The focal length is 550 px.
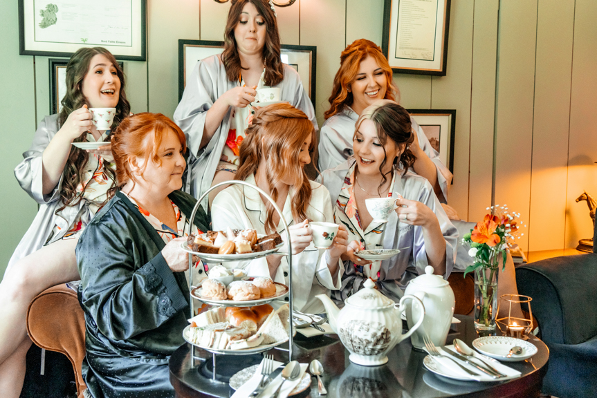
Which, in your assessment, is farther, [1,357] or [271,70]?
[271,70]

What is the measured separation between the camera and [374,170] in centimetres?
231

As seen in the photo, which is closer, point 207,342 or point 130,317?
point 207,342

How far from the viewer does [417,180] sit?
2412mm

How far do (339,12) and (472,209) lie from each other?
1.52m

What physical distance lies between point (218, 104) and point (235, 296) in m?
1.31

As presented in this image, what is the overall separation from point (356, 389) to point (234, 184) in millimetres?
1044

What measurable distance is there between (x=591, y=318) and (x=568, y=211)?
169 centimetres

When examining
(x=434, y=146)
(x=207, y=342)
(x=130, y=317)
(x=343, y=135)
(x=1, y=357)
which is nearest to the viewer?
(x=207, y=342)

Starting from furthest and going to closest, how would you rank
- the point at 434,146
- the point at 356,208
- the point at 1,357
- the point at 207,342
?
1. the point at 434,146
2. the point at 356,208
3. the point at 1,357
4. the point at 207,342

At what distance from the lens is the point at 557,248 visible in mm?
3843

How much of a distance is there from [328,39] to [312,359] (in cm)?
213

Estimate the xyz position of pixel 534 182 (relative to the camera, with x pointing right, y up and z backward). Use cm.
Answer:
(158, 11, -372)

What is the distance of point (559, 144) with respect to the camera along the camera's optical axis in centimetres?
377

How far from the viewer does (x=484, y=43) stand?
3.48 meters

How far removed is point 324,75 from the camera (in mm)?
3114

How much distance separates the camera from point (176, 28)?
280 cm

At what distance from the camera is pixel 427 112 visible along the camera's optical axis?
3342 millimetres

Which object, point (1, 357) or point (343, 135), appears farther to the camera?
point (343, 135)

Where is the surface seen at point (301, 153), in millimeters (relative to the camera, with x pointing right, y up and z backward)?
(10, 167, -2012)

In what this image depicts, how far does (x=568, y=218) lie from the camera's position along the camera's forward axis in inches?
152

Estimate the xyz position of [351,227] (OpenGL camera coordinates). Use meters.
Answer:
(0.22, -0.12, -2.30)

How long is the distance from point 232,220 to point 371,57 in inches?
50.8
